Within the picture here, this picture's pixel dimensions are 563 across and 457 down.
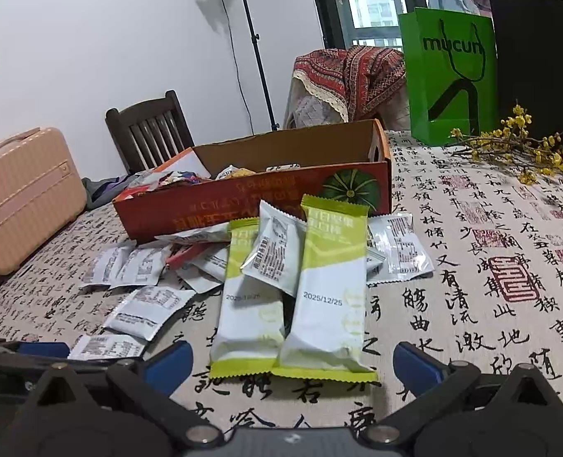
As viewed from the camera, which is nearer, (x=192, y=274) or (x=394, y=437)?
(x=394, y=437)

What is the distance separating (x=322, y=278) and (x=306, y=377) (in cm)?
6.4

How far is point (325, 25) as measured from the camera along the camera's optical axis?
164.4 centimetres

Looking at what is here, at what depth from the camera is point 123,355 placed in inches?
8.04

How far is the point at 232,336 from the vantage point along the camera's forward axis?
0.603 ft

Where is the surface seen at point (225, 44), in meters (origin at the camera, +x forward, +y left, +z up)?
(1.719, 0.366, 1.205)

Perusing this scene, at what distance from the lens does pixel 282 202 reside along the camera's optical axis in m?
0.303

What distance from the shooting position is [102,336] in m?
0.227

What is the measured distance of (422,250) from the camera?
0.786 feet

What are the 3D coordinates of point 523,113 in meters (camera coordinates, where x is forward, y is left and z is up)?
(0.329, -0.350, 0.188)

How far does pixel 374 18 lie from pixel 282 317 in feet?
9.007

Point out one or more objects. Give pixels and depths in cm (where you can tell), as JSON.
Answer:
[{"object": "green paper bag", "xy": [446, 77], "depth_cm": 44.9}, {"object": "small white sachet", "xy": [275, 254], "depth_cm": 21.7}, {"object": "peach hard case", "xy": [16, 196]}]

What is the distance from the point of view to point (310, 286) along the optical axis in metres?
0.184

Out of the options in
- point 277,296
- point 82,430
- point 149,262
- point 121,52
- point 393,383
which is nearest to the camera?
point 82,430

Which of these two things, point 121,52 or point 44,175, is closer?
point 44,175

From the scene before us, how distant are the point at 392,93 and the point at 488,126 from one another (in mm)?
636

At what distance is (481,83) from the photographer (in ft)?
1.443

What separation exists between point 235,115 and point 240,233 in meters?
1.763
